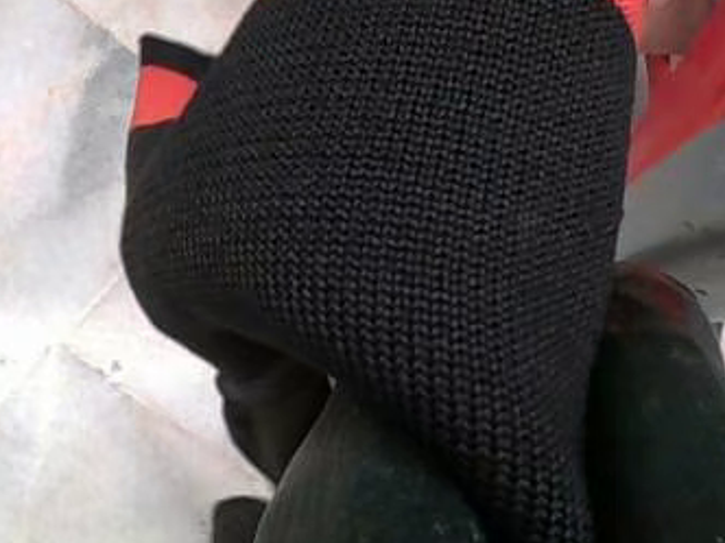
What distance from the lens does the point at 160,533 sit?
75.6 centimetres

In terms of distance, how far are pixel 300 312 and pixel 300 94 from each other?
0.019m

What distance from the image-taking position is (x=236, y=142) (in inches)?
2.88

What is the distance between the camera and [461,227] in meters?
0.062

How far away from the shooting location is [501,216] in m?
0.063

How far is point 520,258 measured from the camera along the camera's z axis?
0.062 meters

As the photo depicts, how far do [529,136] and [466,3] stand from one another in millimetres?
13

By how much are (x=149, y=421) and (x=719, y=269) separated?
1.854ft

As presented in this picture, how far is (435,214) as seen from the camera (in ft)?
0.202

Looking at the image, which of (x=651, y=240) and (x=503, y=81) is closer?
(x=503, y=81)

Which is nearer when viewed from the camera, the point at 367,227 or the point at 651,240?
the point at 367,227

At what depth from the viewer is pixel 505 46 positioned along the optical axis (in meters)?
0.069

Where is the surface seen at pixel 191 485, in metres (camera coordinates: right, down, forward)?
(-0.144, 0.181, 0.769)

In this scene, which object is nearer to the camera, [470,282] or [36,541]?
[470,282]

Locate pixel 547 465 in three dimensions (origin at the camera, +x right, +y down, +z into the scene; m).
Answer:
(0.012, 0.013, 0.058)

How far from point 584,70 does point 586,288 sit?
0.062 feet

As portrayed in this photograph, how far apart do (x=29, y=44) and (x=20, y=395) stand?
1.177 ft

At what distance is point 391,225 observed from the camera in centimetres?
6.2

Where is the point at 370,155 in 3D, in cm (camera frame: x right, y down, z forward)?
(0.1, -0.8, 6.5)

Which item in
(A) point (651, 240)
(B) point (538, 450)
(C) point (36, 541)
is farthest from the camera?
(C) point (36, 541)

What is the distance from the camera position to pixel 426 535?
0.181ft

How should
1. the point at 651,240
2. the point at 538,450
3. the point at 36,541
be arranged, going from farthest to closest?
the point at 36,541 > the point at 651,240 > the point at 538,450

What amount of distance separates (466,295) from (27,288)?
83.0cm
